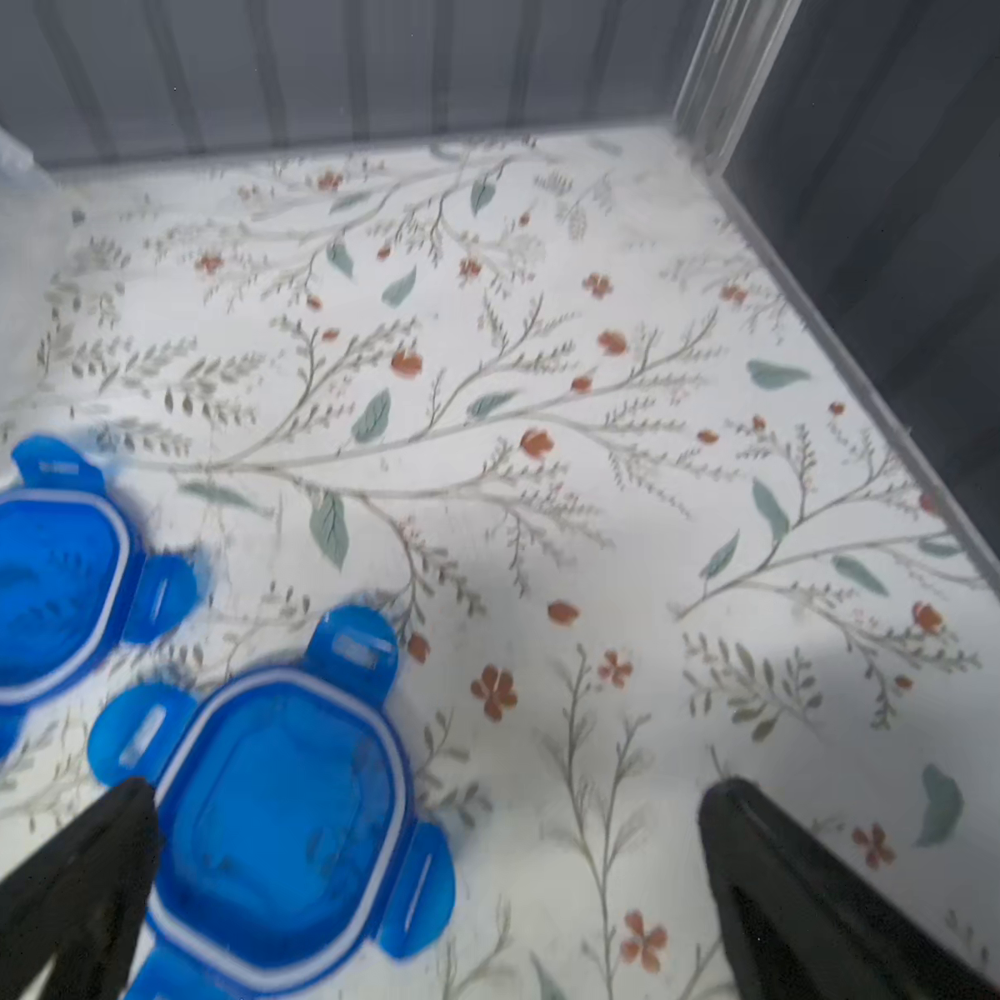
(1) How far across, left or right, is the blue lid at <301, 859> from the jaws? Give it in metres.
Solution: 0.045 m left
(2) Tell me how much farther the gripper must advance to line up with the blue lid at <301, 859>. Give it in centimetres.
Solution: 4.8 cm
